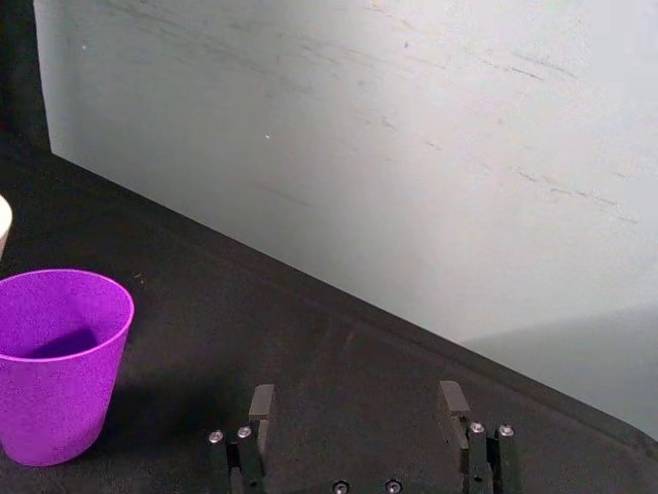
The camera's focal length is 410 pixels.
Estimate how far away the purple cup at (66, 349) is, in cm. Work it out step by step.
Real size ≈ 10.2 cm
Opposite edges: (66, 270), (66, 460)
Size in the image = 460 - 270 = 190 px
Distance from the camera = focal length × real size / size in the image = 410 × 10.2 / 190 = 22.0 cm
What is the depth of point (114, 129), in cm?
81.4
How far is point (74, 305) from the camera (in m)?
0.21
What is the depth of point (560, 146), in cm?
57.8
